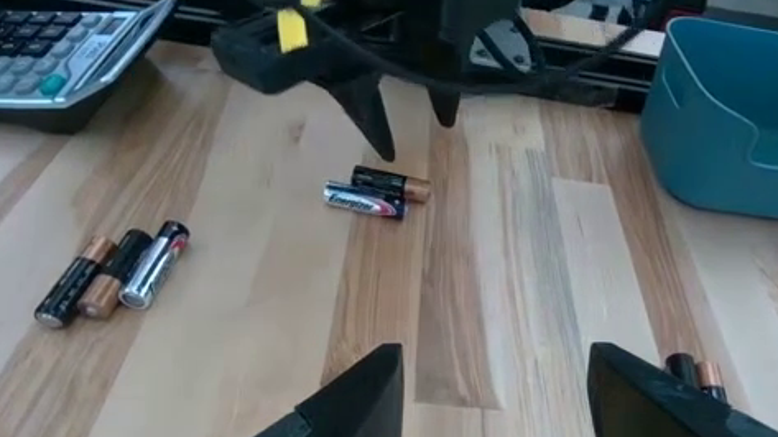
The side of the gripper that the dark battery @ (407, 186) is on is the left.
